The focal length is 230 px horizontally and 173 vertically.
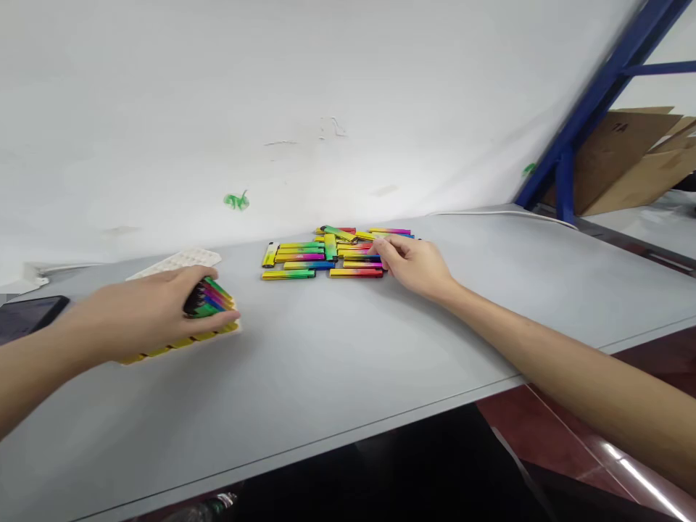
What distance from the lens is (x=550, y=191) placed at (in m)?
0.537

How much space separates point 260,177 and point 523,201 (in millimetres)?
593

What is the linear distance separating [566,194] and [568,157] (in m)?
0.094

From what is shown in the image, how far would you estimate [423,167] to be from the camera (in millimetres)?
431

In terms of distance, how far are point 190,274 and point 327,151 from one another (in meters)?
0.307

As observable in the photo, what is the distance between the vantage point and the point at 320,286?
1.102 ft

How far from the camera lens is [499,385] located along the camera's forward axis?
8.78 inches

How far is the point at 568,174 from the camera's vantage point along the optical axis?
18.51 inches

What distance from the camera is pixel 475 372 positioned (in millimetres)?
235

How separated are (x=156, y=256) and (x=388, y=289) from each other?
16.34 inches

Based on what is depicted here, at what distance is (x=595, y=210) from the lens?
0.498m

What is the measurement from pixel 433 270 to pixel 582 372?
0.161 m

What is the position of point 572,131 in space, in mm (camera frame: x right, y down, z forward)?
(417, -318, 428)

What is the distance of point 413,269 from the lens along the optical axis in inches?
10.50

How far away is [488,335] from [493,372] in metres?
0.048

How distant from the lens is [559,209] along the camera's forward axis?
49.6cm

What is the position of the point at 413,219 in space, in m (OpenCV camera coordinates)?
(0.149, -0.125, 0.521)

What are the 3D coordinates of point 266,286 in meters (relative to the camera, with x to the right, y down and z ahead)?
(-0.121, 0.049, 0.343)
